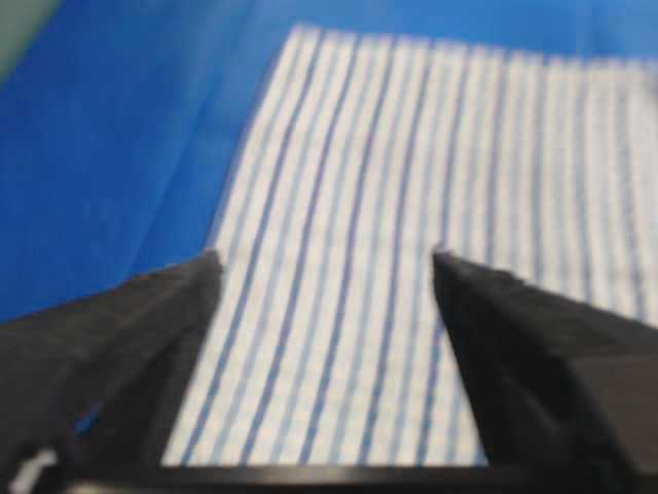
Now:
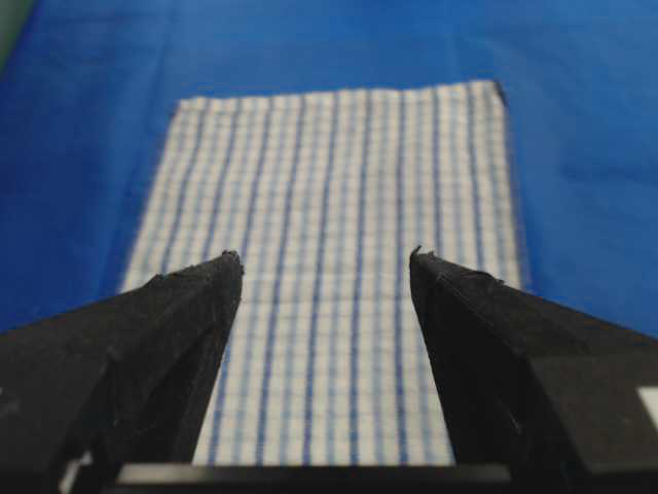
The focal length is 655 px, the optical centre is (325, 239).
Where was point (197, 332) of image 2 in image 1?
on the gripper
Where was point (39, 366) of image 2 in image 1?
on the gripper
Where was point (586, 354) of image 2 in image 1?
on the gripper
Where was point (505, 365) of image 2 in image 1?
on the gripper
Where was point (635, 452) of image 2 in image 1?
on the gripper
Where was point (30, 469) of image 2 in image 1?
on the gripper
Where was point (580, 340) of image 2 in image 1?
on the gripper
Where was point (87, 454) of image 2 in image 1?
on the gripper
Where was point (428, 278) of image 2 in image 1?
on the gripper
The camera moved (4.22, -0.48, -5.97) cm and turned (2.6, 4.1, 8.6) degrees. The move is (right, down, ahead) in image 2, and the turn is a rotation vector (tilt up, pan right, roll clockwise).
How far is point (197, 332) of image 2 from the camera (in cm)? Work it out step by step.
In image 1: it moves with the camera, so can't triangulate
Depth ~ 13.0 cm
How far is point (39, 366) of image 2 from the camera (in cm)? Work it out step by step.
In image 1: it moves with the camera, so can't triangulate
Depth ~ 9.2 cm
